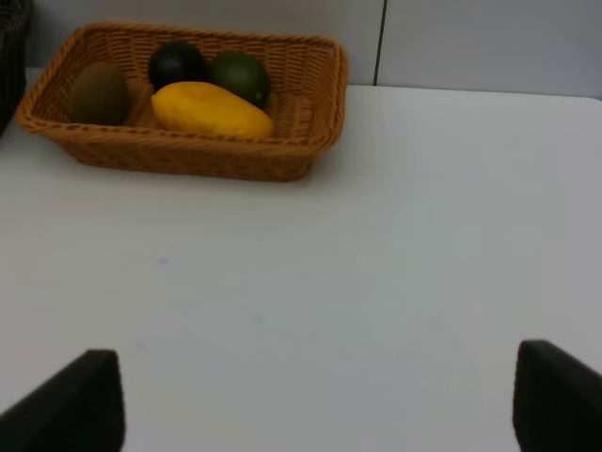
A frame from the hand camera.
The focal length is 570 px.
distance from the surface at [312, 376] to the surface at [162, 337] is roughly 5 in
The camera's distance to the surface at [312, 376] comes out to 17 in.
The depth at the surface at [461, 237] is 21 in.
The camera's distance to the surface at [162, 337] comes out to 17 in.
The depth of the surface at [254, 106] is 22 in.
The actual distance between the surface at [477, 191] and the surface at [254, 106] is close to 9 in.
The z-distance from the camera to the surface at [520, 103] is 26 in.
